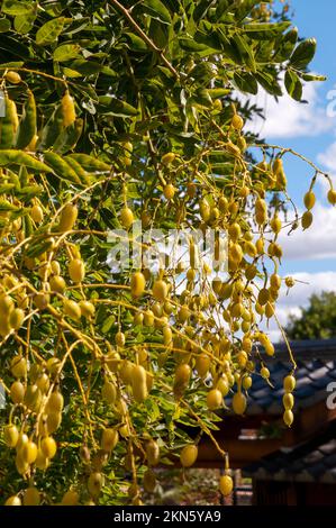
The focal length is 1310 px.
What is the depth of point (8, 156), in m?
0.907
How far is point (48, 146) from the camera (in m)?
0.941
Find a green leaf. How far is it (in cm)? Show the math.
Position in the image: (265, 29)
Endpoints: (245, 32), (290, 25)
Size in the image = sqrt((290 - 245)^2 + (32 - 25)^2) = 46 px
Real size ≈ 3.7 cm
Depth = focal length * real size / size in the image = 1310 * 3.7 / 46 = 105.4 cm
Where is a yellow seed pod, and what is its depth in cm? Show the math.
Position in the image: (139, 383)
Endpoints: (137, 365), (141, 402)
Size in the image = sqrt((141 - 137)^2 + (402 - 365)^2) = 37 px
Real size ≈ 2.2 cm
Depth = focal length * real size / size in the image = 1310 * 2.2 / 37 = 77.9 cm
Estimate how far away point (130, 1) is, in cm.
108.7
